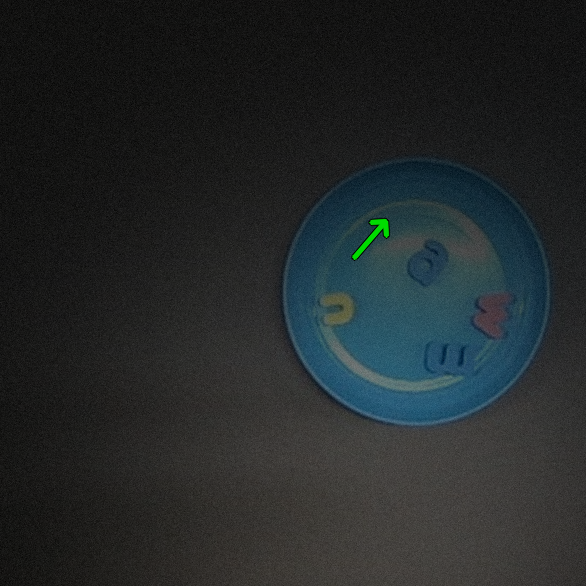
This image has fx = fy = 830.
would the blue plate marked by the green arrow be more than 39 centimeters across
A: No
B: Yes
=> A: No
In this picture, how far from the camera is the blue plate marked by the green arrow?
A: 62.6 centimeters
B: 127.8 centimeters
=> A: 62.6 centimeters
